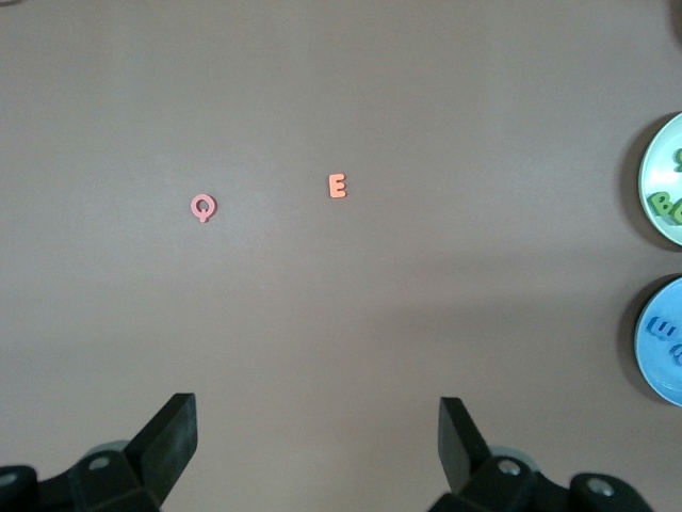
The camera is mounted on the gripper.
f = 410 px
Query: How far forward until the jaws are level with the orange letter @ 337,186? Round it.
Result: about 17 inches
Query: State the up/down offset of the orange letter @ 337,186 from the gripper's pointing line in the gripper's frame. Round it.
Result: up 5 inches
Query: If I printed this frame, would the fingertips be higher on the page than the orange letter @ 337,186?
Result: no
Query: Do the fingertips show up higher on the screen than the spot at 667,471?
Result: yes
